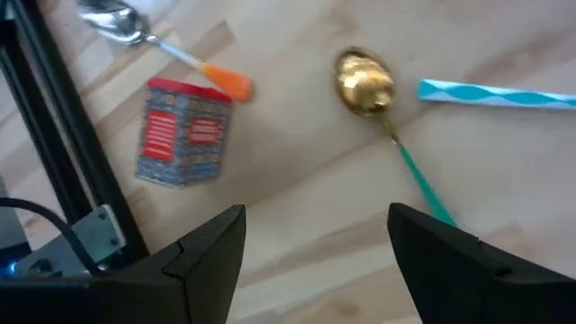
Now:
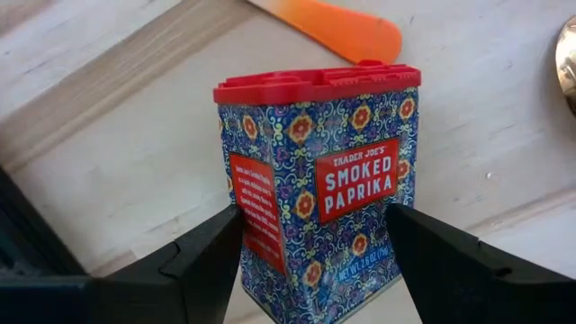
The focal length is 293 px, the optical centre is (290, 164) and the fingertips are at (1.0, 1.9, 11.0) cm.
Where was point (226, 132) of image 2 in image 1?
[151, 100]
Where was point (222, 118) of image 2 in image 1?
[152, 94]
